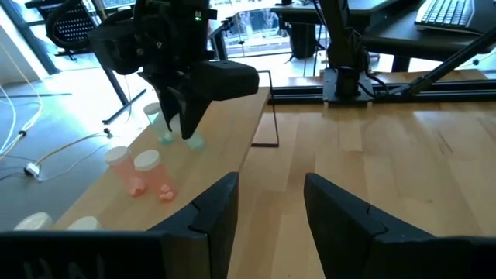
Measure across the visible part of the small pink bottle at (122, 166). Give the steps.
Actual span ≈ 6.8 cm
Edges: (113, 148), (137, 196)
Span in pixels = √((137 − 113)² + (196 − 148)²) = 54 px
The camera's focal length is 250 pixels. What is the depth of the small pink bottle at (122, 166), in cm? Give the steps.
Distance from the camera = focal length × actual span ÷ span in pixels = 250 × 6.8 ÷ 54 = 31.5 cm
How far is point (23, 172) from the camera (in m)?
2.24
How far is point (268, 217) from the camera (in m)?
0.43
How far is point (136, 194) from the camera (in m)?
0.32
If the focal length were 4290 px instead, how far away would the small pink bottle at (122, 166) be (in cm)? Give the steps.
Distance from the camera = focal length × actual span ÷ span in pixels = 4290 × 6.8 ÷ 54 = 540.2 cm
